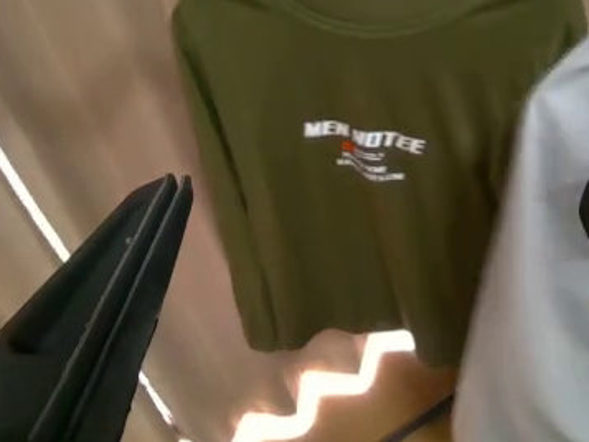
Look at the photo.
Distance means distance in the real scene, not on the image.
Straight-line distance, the point at (170, 65) to the point at (238, 121): 165 mm.
Straight-line distance, the point at (76, 136) to the point at (459, 221): 499 mm.
Straight-line distance, the point at (348, 45) to the point at (329, 9): 41 mm.
Looking at the point at (238, 121) and the point at (170, 65), the one further back is the point at (170, 65).
From the viewpoint of this photo, the point at (459, 221) is 639 mm away.
